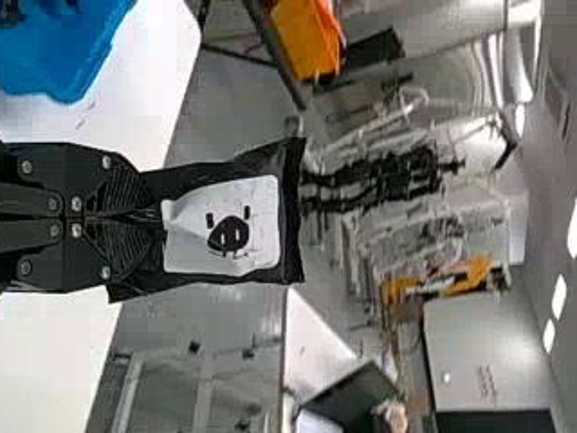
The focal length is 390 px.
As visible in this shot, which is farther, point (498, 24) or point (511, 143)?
point (498, 24)

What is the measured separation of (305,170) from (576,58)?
306.9 cm

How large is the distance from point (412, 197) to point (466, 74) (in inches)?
90.19

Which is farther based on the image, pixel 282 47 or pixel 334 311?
pixel 334 311

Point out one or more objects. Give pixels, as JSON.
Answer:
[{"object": "packet", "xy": [222, 224]}]

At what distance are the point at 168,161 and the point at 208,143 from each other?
0.420 m

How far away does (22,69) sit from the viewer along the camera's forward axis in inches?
13.03

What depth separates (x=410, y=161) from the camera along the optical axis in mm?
2977

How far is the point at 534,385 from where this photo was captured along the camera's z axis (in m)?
7.890

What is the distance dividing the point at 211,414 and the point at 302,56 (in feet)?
5.273

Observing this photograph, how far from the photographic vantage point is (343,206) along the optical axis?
3.358 meters

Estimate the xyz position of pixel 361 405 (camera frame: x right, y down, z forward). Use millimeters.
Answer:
(210, 547, 1140)

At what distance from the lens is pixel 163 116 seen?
2.042 feet

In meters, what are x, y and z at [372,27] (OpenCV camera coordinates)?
(1.023, -2.316, 4.804)

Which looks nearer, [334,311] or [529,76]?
[334,311]

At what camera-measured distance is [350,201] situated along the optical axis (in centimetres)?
334.2

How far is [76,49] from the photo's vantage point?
1.367 feet

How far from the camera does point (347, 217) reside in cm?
472.9
